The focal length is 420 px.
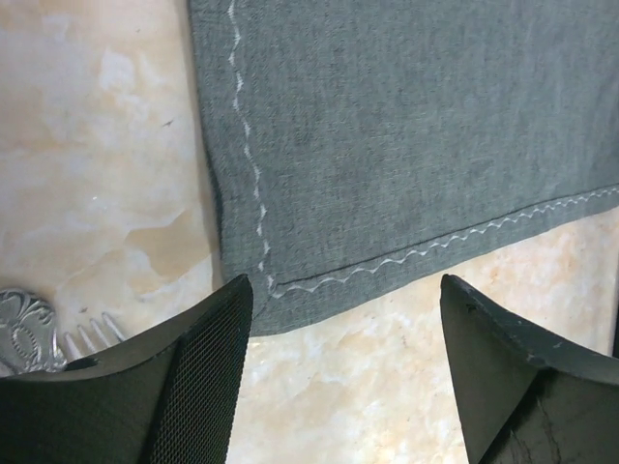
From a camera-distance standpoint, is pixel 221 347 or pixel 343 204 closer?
pixel 221 347

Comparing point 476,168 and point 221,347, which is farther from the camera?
point 476,168

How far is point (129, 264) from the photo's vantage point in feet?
0.64

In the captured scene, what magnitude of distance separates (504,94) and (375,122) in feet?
0.47

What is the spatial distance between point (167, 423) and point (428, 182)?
0.813 ft

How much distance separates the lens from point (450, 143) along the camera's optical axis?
11.77 inches

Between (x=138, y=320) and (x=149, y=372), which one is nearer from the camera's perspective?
(x=149, y=372)

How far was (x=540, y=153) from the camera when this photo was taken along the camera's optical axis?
0.36 m

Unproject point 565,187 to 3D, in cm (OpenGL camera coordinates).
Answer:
(25.1, 4.4, -38.8)

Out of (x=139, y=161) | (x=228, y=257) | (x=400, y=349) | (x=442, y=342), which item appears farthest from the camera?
(x=442, y=342)

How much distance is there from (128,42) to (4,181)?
76mm

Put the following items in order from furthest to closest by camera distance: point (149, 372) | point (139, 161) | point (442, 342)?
1. point (442, 342)
2. point (139, 161)
3. point (149, 372)

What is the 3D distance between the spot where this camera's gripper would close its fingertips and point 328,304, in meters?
0.11

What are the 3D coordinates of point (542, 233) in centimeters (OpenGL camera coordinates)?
(21.5, -0.1, -36.8)

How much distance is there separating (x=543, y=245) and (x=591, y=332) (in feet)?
0.53

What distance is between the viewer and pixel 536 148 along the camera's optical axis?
0.36m

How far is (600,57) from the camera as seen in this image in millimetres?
405

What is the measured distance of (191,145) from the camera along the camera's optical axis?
8.07 inches

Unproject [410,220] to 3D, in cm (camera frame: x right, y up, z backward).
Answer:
(7.0, 0.8, -28.3)

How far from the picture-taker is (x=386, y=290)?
0.899 feet

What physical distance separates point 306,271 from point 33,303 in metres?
0.13

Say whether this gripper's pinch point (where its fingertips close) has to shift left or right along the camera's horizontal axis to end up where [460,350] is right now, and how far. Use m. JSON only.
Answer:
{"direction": "right", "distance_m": 0.031}

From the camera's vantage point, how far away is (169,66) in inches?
7.76

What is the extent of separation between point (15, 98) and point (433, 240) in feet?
0.80

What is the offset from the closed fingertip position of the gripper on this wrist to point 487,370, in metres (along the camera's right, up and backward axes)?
(0.029, -0.014, 0.053)

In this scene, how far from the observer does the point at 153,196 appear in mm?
198

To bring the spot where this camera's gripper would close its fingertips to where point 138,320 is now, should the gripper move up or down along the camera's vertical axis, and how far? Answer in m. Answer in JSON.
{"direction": "down", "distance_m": 0.021}
